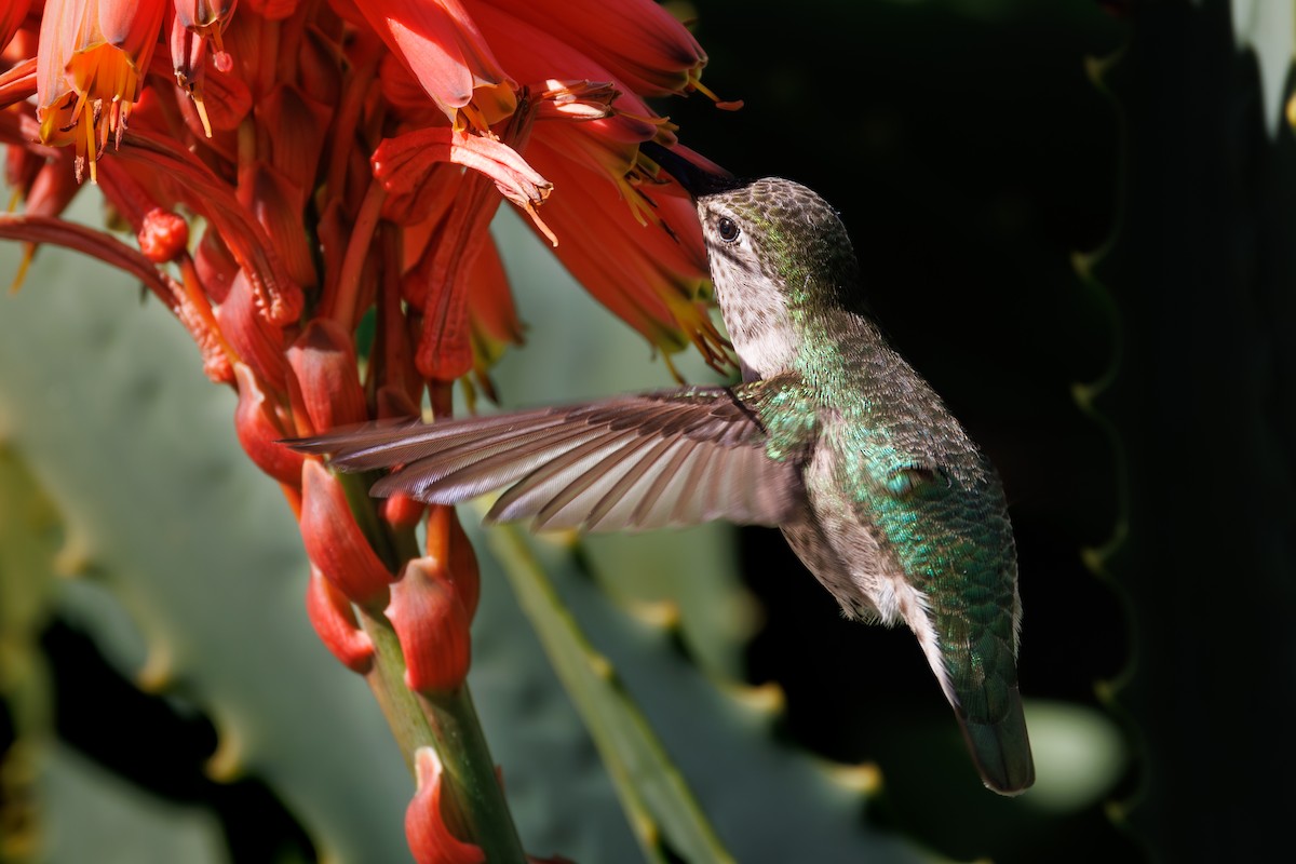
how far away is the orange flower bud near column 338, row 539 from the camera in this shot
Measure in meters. Roughly 0.159 meters from the viewpoint.
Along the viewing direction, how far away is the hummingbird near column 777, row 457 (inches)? About 7.6 inches.
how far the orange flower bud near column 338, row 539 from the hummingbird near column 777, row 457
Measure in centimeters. About 4.7 centimeters.
